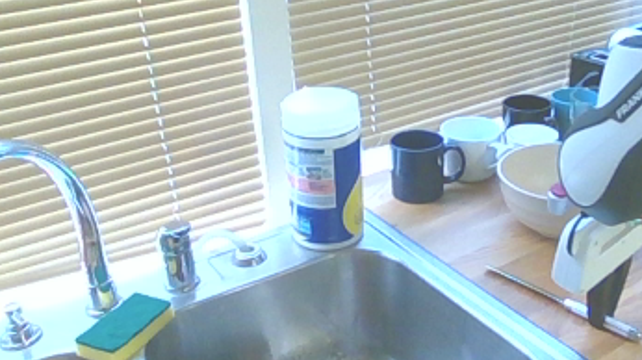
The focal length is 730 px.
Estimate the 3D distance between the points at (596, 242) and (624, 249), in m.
0.08
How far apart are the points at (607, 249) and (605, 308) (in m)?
0.11
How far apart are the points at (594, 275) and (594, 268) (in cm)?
1.1
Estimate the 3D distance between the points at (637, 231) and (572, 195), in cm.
20.6
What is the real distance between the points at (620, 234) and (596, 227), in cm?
5.9
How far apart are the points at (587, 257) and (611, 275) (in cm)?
10.0
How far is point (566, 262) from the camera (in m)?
0.74
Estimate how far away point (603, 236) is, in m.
0.74
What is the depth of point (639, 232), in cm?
80.1
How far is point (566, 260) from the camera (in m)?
0.74
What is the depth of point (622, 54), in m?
0.69
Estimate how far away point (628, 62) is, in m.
0.68
